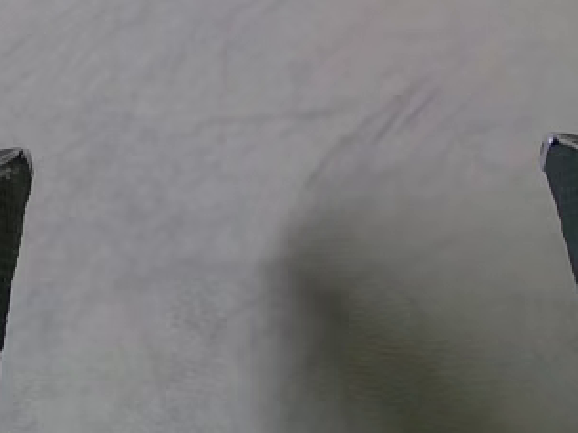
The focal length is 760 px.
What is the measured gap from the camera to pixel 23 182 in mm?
96

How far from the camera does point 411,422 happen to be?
4.02 inches

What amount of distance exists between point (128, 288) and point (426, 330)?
0.050 m

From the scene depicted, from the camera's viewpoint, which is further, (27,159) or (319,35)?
(319,35)

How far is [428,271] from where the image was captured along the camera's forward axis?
110mm

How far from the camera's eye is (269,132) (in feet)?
0.434

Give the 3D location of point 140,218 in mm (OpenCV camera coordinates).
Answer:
(-26, 0, 133)

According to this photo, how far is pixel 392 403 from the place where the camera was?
0.342 feet

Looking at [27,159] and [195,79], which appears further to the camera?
[195,79]

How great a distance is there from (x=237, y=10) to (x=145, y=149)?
3.4cm

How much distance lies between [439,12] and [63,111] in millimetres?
78

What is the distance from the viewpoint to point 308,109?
0.432 ft

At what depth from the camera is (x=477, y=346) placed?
0.338ft

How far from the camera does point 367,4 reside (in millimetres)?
137

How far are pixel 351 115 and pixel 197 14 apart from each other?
4.4cm

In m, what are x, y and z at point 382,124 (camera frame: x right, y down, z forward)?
(0.015, -0.015, 0.125)

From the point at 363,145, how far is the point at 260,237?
0.074 feet

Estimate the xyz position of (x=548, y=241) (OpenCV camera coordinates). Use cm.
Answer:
(3.5, 0.3, 10.6)

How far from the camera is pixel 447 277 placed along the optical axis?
109 millimetres

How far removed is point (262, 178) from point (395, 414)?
4.5 cm
